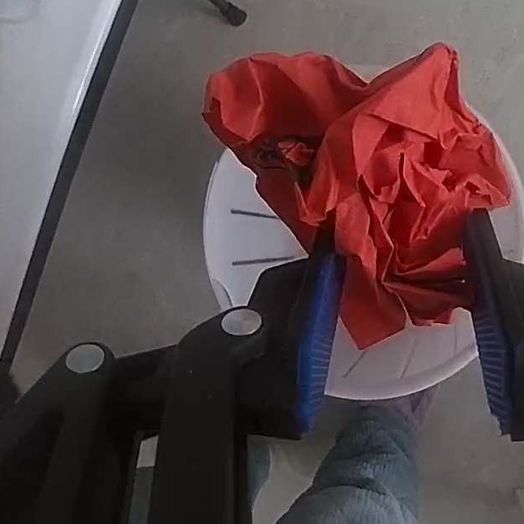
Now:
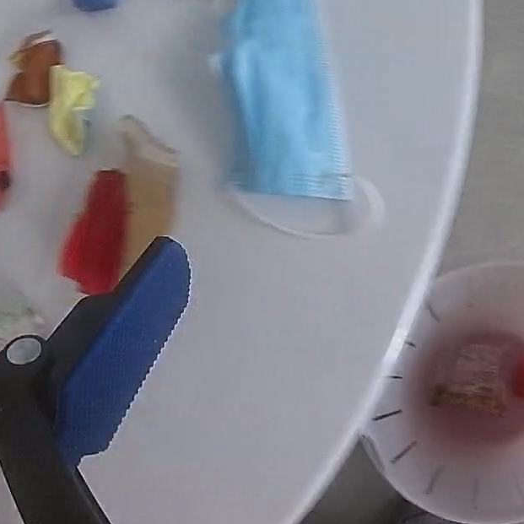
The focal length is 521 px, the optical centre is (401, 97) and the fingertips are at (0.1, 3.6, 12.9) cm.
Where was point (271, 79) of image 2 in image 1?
out of view
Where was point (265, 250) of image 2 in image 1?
out of view
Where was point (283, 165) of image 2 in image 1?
out of view
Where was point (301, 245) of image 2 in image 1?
[9, 31]
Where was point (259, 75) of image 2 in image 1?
out of view
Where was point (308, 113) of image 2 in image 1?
out of view
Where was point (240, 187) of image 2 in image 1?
out of view
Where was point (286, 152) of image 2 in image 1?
out of view
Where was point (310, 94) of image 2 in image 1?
out of view
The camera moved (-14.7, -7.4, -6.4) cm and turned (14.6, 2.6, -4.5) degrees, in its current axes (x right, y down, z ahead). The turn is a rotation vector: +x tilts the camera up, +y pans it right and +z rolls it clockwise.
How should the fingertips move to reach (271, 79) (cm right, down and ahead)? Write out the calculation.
Match in image 1: out of view, so can't triangulate
Estimated depth ≈ 26.8 cm
Right of the camera ≈ -6.9 cm
Down from the camera ≈ -0.9 cm
Offset = (right, down, depth) - fingertips = (-6.9, -0.9, 26.8) - (0.1, 3.6, 12.9) = (-7.0, -4.5, 13.9) cm
Between the fingers? no
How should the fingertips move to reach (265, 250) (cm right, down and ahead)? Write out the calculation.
Match in image 1: out of view, so can't triangulate
Estimated depth ≈ 26.0 cm
Right of the camera ≈ -7.2 cm
Down from the camera ≈ 8.1 cm
Offset = (right, down, depth) - fingertips = (-7.2, 8.1, 26.0) - (0.1, 3.6, 12.9) = (-7.3, 4.5, 13.1) cm
Between the fingers? no
